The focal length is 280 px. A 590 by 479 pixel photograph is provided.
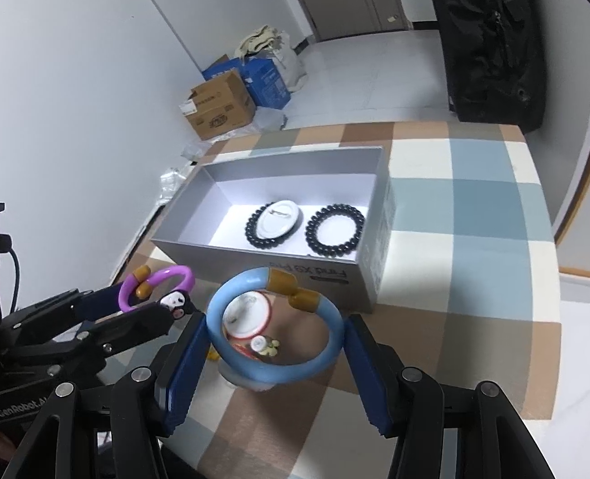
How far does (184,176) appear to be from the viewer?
3.540 ft

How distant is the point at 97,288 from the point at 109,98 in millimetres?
764

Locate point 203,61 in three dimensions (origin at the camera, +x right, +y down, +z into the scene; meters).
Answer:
(-0.464, -0.946, 1.197)

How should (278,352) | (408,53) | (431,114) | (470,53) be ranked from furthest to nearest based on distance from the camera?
1. (408,53)
2. (431,114)
3. (470,53)
4. (278,352)

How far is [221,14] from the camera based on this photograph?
121.9 cm

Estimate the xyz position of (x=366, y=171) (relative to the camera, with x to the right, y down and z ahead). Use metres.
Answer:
(0.055, -0.052, 0.204)

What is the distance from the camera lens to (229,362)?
10.3 centimetres

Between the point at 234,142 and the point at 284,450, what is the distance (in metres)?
0.40

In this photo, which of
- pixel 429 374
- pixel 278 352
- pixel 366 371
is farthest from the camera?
pixel 278 352

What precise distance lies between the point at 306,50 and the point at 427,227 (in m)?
2.44

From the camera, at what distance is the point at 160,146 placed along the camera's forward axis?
107.5cm

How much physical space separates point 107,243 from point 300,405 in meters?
1.07

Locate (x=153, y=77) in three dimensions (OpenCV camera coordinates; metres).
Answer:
(-0.612, -0.727, 0.966)

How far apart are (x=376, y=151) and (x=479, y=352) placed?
5.90 inches

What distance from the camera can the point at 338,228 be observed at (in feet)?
0.76

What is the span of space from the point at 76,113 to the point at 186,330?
1098 millimetres

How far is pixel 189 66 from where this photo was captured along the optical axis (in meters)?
1.12

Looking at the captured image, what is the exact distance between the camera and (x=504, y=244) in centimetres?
16.4

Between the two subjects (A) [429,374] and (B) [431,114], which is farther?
(B) [431,114]

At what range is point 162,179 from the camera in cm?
106.8

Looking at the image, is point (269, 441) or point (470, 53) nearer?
point (269, 441)

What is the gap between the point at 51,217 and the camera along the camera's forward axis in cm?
70.2

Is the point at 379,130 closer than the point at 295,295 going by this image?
No
